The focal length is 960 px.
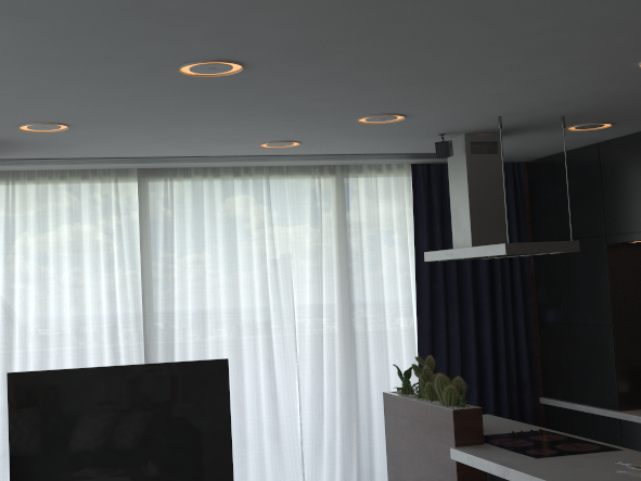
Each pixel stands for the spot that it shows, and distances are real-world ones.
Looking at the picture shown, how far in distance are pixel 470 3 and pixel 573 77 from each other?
1.45 meters

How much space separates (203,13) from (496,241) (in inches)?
131

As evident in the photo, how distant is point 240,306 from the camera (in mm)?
6869

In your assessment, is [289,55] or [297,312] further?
[297,312]

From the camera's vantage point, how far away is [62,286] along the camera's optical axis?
651 centimetres

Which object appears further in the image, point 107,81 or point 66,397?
point 66,397

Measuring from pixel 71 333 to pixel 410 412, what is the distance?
7.81 ft

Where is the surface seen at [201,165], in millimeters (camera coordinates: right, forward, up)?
(-835, 6650, 524)

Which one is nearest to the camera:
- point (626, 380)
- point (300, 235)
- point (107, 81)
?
point (107, 81)

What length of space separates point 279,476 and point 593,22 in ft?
14.5

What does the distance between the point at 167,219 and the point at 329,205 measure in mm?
1219

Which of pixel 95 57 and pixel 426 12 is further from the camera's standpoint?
pixel 95 57

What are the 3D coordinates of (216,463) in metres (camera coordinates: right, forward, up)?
(-0.59, 5.41, -1.25)

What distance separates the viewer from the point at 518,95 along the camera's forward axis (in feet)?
15.4

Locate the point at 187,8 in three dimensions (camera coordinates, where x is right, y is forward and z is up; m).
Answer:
(-0.41, 2.89, 0.71)

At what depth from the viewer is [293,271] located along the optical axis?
7.01 m

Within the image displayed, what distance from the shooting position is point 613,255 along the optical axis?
21.7ft

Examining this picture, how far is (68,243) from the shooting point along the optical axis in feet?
21.5

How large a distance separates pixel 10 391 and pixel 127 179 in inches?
80.7

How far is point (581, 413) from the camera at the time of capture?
6.96m

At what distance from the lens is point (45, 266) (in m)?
6.44

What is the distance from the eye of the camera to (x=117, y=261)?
6652 mm

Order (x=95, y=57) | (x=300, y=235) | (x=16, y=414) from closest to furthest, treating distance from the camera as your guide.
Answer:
(x=95, y=57) → (x=16, y=414) → (x=300, y=235)
